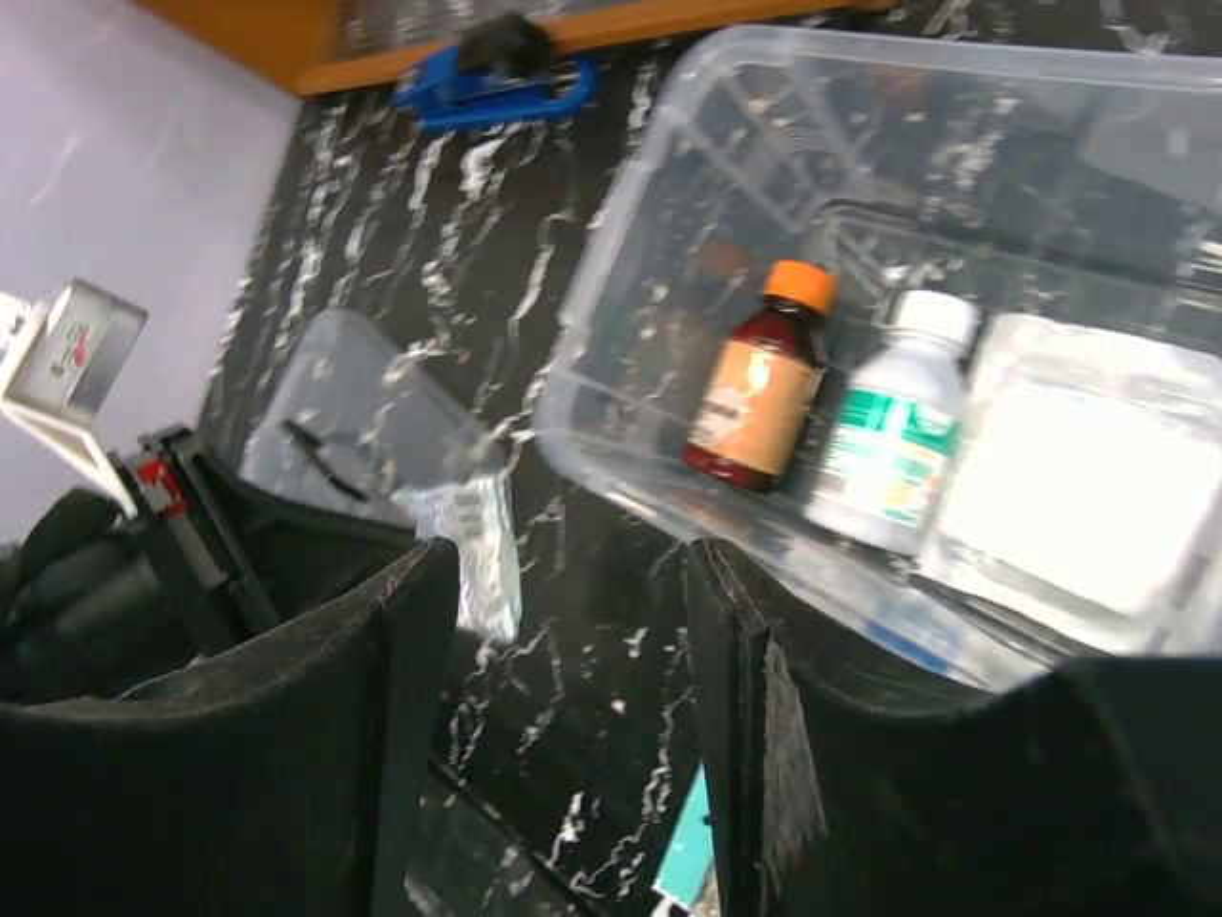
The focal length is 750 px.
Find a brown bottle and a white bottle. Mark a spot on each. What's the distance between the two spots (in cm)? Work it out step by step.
Brown bottle: at (770, 371), depth ~ 31.4 cm
White bottle: at (892, 438), depth ~ 27.9 cm
Difference in the image plane ~ 4.8 cm
Depth difference = 31.4 - 27.9 = 3.5 cm
Straight-line distance = sqrt(difference in the image plane**2 + depth difference**2) = sqrt(4.8**2 + 3.5**2) = 5.9 cm
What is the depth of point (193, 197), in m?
0.64
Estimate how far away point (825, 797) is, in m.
0.07
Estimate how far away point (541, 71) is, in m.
0.44
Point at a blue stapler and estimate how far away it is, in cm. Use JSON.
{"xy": [499, 77], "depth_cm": 44.9}
